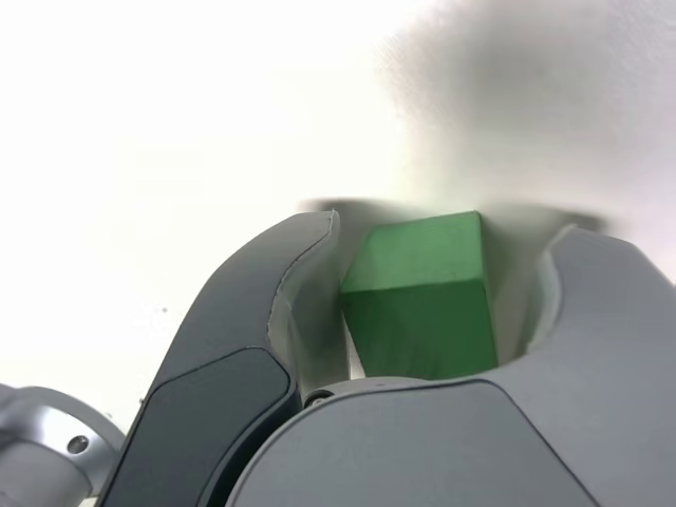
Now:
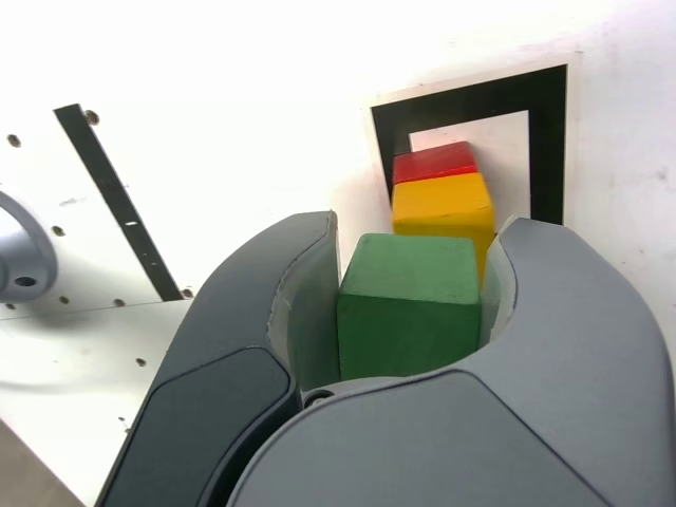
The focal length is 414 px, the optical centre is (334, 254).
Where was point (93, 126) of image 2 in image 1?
hidden
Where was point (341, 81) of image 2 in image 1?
out of view
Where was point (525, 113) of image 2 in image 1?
out of view
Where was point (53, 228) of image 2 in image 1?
hidden
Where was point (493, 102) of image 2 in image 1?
out of view
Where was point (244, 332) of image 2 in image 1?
on the gripper
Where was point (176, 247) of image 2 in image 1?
out of view
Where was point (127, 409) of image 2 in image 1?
out of view
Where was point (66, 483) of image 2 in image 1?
out of view
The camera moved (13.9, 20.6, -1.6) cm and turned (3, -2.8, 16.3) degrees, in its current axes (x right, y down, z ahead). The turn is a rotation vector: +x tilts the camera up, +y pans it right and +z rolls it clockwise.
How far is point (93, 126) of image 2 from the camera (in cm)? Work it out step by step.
Same point in image 1: hidden, so can't triangulate
Estimated depth ≈ 25.3 cm
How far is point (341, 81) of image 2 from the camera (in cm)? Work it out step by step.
Same point in image 1: out of view, so can't triangulate
Estimated depth ≈ 21.8 cm
